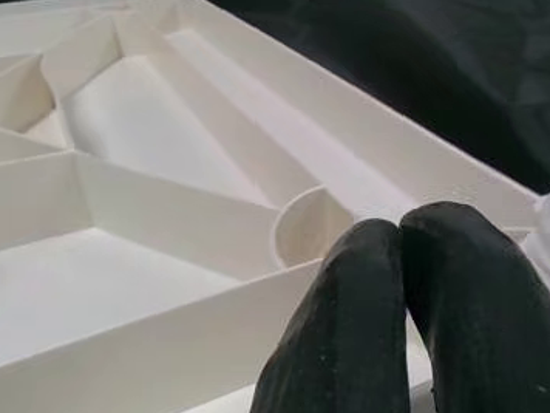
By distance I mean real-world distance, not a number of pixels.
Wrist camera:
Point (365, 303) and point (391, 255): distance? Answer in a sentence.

The actual distance between point (365, 303) and point (391, 255) is close to 12 mm.

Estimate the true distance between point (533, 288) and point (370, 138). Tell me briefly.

Straight-line distance, point (533, 288) to point (370, 138): 181 mm.

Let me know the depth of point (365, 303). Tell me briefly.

In camera coordinates, point (365, 303) has a depth of 70 mm.

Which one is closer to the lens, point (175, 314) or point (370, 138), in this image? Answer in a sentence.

The nearer to the camera, of point (175, 314) and point (370, 138), is point (175, 314).

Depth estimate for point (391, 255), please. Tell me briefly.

From the lens, point (391, 255) is about 81 mm away.

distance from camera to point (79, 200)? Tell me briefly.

The camera sees point (79, 200) at a depth of 247 mm.

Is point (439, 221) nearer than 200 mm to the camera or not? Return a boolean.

True

